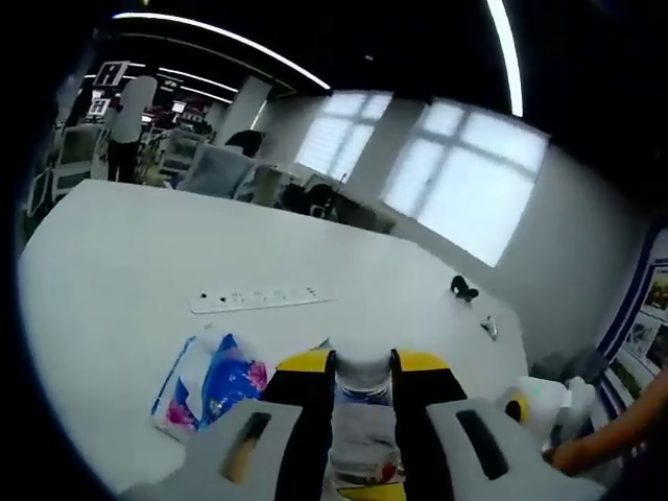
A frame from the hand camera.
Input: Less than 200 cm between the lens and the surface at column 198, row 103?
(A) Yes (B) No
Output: B
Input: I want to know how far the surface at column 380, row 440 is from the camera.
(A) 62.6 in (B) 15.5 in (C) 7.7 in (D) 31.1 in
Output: C
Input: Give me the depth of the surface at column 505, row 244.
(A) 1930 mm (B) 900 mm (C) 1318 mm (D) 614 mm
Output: A
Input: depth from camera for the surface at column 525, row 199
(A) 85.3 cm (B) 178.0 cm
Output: B
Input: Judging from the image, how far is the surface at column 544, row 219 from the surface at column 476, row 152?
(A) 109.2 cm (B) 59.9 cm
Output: A
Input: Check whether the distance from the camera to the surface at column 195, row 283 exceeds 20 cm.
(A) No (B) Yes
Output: B
